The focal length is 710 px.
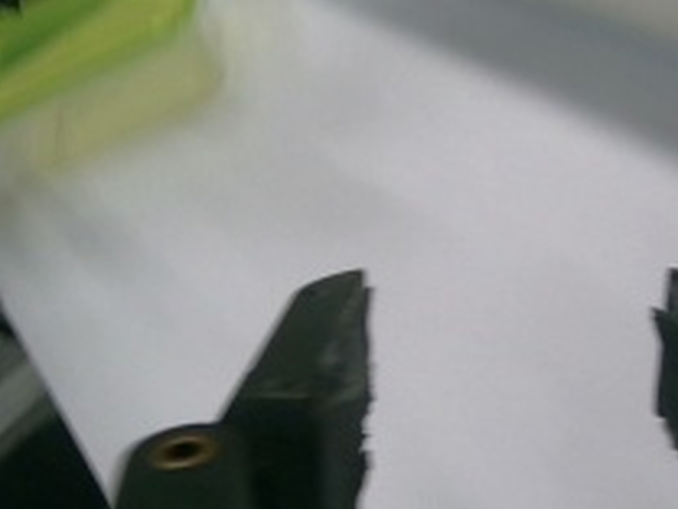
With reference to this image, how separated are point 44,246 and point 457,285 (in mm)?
230

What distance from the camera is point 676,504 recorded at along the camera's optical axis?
188 millimetres

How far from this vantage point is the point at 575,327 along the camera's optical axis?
23.4 centimetres

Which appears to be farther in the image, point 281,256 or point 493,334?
point 281,256

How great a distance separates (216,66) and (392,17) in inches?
4.22

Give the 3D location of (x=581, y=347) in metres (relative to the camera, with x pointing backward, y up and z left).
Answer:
(-0.229, -0.031, -0.082)

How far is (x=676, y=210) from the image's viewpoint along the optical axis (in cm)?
24.2

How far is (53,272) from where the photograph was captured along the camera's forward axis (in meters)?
0.373

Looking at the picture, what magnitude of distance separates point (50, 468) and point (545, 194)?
286 mm

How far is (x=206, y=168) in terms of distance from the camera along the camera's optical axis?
373mm

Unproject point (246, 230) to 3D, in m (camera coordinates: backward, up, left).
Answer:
(-0.334, 0.011, 0.041)

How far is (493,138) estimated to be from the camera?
0.302 metres

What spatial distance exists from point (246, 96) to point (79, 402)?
17.8 centimetres

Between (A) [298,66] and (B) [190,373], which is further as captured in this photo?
(A) [298,66]

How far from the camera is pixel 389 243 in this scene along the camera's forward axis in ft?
0.961

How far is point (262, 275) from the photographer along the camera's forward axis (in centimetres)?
31.3

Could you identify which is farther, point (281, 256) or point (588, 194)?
point (281, 256)
